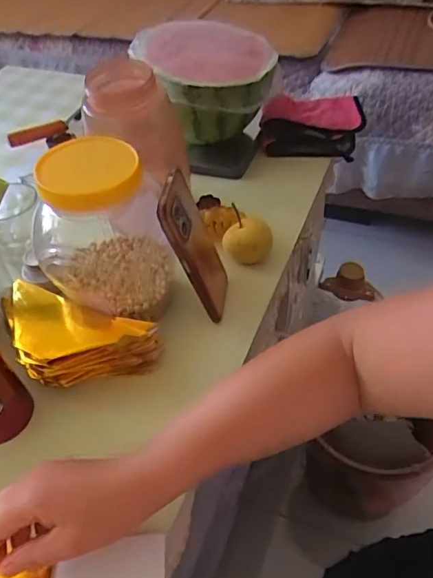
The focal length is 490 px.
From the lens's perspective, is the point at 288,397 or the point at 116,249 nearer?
the point at 288,397

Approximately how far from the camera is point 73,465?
0.364 m

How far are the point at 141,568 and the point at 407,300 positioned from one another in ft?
0.995

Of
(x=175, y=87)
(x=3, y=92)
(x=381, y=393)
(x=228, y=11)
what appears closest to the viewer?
(x=381, y=393)

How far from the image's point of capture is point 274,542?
0.891 meters

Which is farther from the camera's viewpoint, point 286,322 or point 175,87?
point 286,322

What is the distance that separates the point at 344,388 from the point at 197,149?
496 mm

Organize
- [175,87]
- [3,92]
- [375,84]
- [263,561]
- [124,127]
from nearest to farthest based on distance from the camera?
[124,127]
[175,87]
[263,561]
[3,92]
[375,84]

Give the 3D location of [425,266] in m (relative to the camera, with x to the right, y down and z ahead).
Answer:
(0.586, -0.062, 1.382)

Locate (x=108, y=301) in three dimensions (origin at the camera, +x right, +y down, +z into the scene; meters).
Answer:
(-0.116, 0.013, 0.531)

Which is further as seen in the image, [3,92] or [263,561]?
[3,92]

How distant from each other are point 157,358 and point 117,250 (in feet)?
0.454

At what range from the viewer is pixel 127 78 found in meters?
0.592

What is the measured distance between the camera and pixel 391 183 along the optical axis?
1180 mm

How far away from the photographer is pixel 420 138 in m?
1.108

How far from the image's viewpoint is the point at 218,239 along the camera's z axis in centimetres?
64.8

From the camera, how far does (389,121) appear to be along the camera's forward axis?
1111 mm

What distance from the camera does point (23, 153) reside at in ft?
2.854

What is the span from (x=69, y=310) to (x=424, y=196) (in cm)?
98.7

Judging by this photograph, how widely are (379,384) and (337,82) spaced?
3.213 feet

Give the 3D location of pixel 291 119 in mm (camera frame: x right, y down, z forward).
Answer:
(122, -275, 808)

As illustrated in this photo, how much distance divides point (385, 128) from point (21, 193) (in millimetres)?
837

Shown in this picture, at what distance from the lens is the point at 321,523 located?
86.8cm
